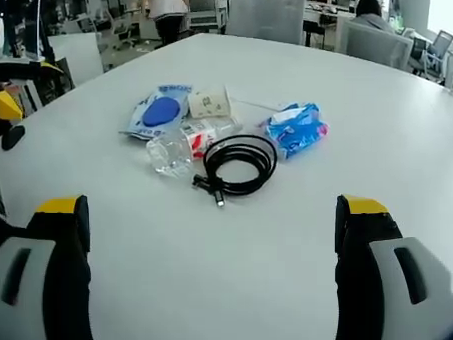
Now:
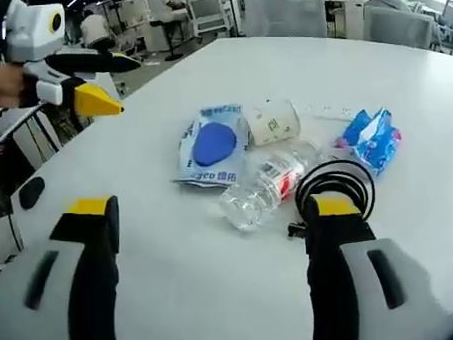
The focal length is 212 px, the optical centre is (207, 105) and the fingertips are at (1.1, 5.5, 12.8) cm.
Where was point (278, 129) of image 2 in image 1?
[210, 105]
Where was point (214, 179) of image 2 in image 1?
[151, 134]
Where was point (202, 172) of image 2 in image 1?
[144, 129]
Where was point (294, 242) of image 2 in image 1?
[197, 191]
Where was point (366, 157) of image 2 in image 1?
[279, 138]
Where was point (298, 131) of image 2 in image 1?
[229, 110]
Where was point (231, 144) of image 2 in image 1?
[174, 113]
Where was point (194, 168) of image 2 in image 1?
[140, 126]
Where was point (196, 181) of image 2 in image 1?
[136, 134]
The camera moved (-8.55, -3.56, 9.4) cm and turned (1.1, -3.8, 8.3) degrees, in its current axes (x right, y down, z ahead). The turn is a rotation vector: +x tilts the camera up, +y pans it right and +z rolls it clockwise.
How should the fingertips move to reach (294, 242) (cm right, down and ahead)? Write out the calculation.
In image 1: (197, 191)
Lens distortion: too large to triangulate
Depth by eye ≈ 21.1 cm
Right of the camera ≈ 11.0 cm
Down from the camera ≈ 17.4 cm
Offset = (right, down, depth) - fingertips = (11.0, 17.4, 21.1) - (1.1, 5.5, 12.8) = (9.9, 11.9, 8.3) cm
Between the fingers? no
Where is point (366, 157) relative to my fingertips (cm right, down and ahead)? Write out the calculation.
In image 1: (279, 138)
Lens distortion: too large to triangulate
Depth by eye ≈ 25.0 cm
Right of the camera ≈ 24.3 cm
Down from the camera ≈ 8.0 cm
Offset = (right, down, depth) - fingertips = (24.3, 8.0, 25.0) - (1.1, 5.5, 12.8) = (23.2, 2.5, 12.2) cm
Between the fingers? no
